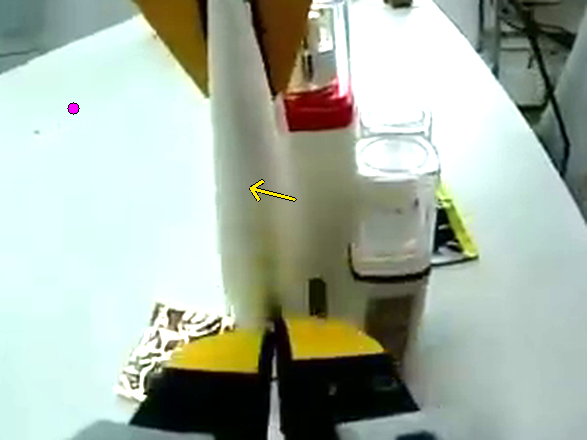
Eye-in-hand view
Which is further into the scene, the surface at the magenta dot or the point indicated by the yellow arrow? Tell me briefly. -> The surface at the magenta dot, I'd say.
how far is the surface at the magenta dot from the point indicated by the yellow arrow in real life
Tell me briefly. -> Approximately 58.0 centimetres.
